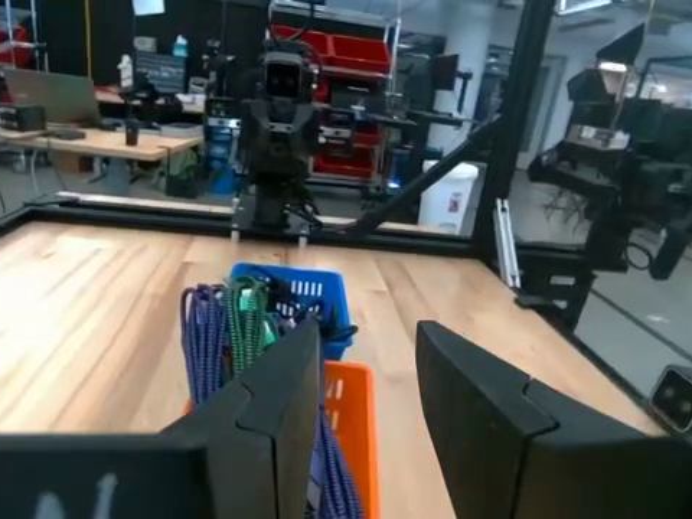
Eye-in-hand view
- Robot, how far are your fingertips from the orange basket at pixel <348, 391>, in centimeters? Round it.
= 24
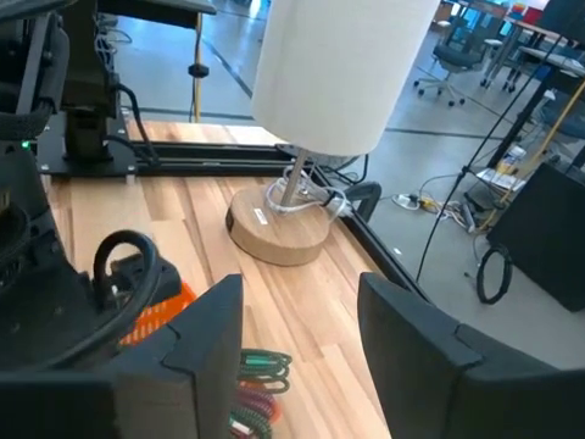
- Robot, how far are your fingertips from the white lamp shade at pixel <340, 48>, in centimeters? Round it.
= 31
